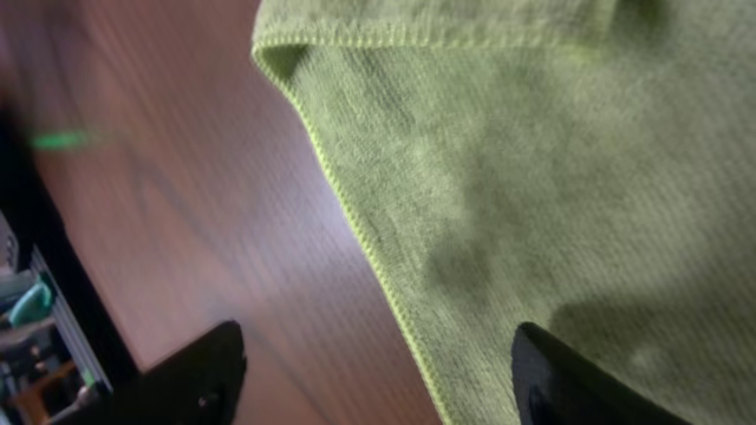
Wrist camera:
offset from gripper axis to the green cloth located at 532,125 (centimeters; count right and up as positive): [3.8, 5.2]
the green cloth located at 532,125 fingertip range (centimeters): 6.7
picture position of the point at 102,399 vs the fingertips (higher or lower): lower
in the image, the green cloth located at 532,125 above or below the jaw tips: above
